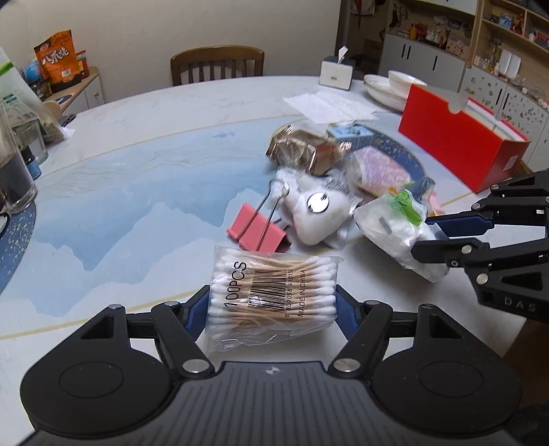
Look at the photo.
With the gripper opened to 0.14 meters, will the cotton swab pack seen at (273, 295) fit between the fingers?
yes

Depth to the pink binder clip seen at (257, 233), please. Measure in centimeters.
22.2 centimeters

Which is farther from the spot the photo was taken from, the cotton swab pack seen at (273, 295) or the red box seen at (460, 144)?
the red box

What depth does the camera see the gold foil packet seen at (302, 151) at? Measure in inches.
11.4 inches

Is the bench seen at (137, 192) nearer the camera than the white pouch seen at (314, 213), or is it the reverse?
the white pouch

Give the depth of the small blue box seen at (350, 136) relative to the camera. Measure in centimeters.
33.7 centimeters

